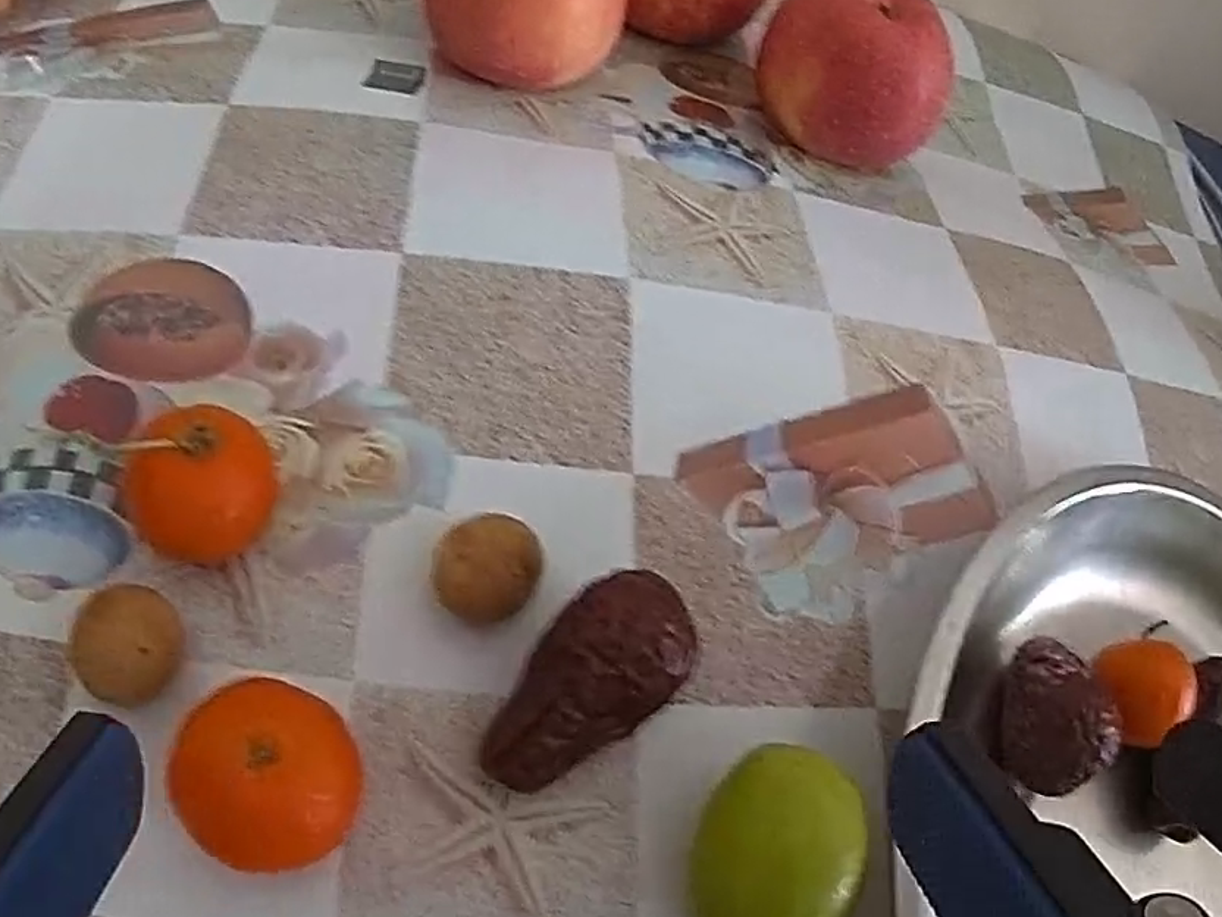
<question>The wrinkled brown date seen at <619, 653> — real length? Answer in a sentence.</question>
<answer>The physical length of the wrinkled brown date seen at <619, 653> comes to roughly 5.5 cm.</answer>
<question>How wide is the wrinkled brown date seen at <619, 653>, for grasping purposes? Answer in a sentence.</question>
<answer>From the image, the width of the wrinkled brown date seen at <619, 653> is estimated at 2.8 cm.</answer>
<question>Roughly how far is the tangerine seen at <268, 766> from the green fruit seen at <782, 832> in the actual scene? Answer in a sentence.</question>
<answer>Measured point to point, the tangerine seen at <268, 766> and the green fruit seen at <782, 832> are 10.1 cm apart.</answer>
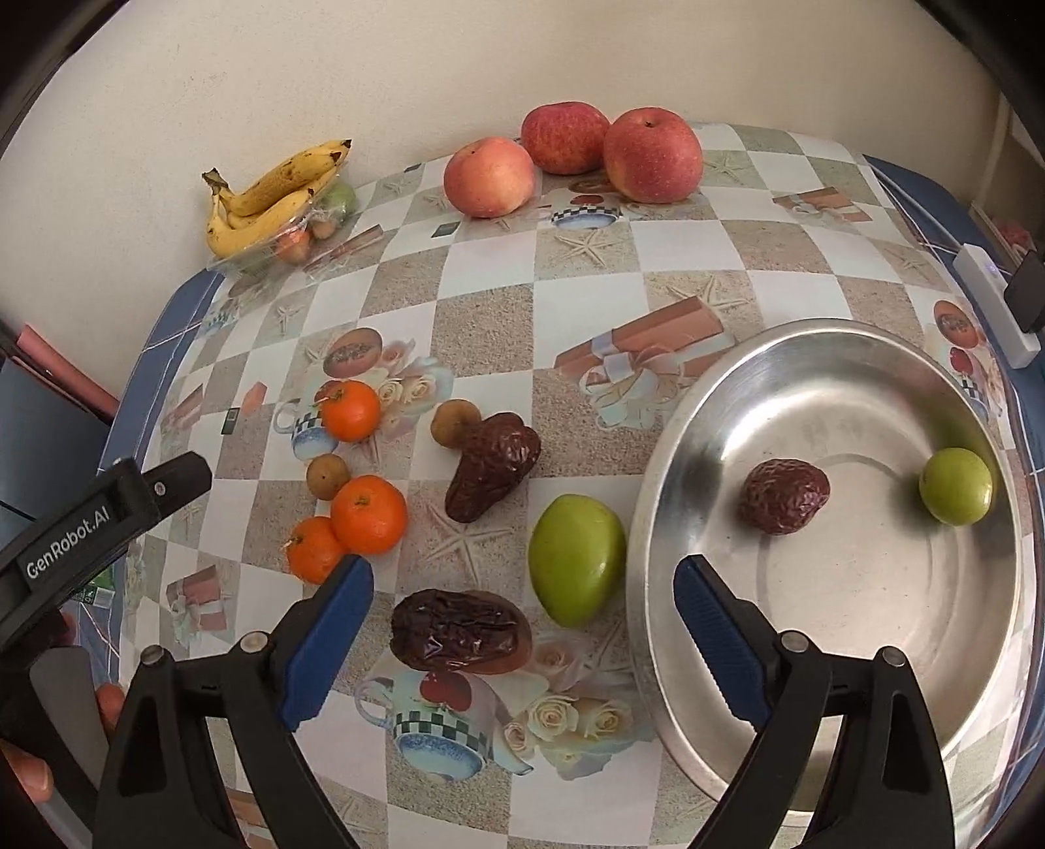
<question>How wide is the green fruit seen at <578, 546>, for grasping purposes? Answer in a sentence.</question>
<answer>From the image, the width of the green fruit seen at <578, 546> is estimated at 3.9 cm.</answer>
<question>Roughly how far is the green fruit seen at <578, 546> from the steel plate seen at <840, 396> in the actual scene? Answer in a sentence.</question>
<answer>Measured point to point, the green fruit seen at <578, 546> and the steel plate seen at <840, 396> are 15.9 cm apart.</answer>
